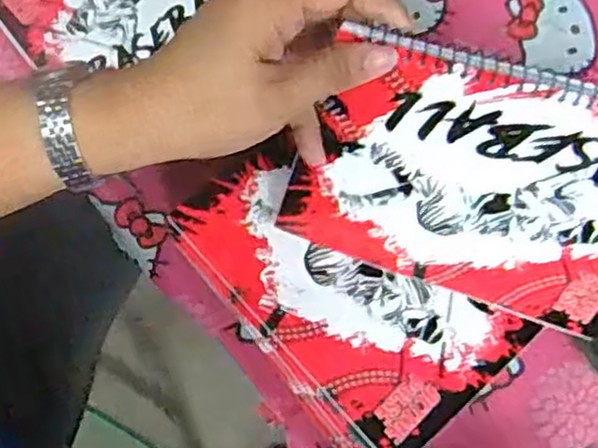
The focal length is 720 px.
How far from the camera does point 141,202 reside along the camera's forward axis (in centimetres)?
53.3

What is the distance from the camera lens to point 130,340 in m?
1.18

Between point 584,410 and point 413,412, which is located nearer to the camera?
point 413,412

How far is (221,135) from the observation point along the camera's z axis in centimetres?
31.7

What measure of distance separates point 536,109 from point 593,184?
0.06m

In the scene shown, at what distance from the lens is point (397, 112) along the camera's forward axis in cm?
34.8

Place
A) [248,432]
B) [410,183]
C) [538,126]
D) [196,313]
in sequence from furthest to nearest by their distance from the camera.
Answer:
1. [248,432]
2. [196,313]
3. [410,183]
4. [538,126]

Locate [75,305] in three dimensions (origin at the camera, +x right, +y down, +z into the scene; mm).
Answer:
(-177, 64, 553)

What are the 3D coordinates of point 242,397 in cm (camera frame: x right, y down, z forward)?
(-9.4, 28.6, 116.8)

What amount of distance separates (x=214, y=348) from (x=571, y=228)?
2.799 ft

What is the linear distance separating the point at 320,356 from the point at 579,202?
16.0 cm

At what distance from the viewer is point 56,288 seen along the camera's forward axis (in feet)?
1.80

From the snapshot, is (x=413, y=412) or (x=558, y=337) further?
(x=558, y=337)

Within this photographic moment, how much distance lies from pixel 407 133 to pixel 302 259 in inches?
4.44

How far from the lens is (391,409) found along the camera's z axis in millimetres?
413

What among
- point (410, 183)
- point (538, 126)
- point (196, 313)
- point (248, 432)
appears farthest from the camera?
point (248, 432)

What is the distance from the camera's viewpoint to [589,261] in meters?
0.40

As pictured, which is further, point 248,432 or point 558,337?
point 248,432

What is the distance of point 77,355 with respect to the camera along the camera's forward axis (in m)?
0.55

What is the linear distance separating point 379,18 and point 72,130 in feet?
0.47

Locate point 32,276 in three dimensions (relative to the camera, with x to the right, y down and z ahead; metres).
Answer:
(-0.209, 0.041, 0.543)

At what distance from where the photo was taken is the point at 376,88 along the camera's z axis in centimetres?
34.0

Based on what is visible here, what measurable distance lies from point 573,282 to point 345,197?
0.13 metres
